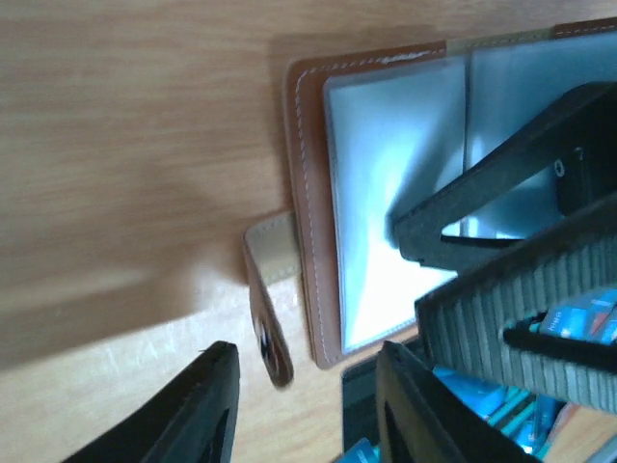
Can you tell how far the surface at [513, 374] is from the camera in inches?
approximately 2.8 in
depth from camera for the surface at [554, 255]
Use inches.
approximately 2.4 in
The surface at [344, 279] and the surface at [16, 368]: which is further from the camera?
the surface at [344, 279]
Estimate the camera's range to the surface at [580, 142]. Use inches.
approximately 4.4 in
